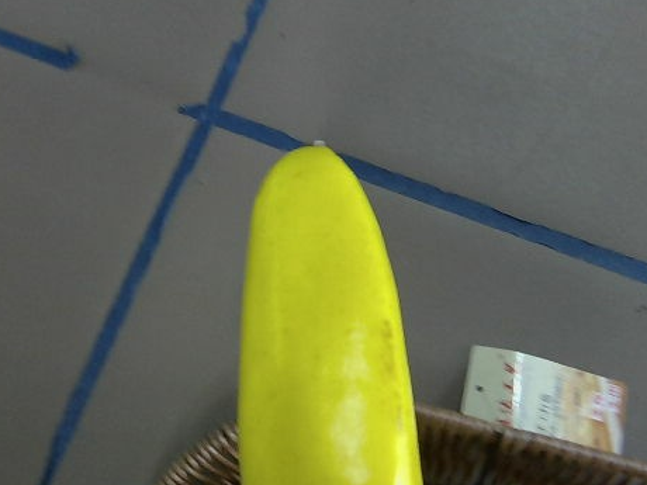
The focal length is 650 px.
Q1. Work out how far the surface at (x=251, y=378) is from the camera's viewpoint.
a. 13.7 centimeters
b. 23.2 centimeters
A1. a.

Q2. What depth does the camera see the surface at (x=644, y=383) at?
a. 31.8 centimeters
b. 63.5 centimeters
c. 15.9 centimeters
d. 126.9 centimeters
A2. a.

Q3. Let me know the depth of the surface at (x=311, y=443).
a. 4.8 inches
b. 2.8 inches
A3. a.

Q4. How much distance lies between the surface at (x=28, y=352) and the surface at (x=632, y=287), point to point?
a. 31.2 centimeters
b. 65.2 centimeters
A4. a.

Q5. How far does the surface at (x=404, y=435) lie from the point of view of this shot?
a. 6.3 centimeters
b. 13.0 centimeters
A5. b.

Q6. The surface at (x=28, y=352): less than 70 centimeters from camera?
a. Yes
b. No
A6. a.

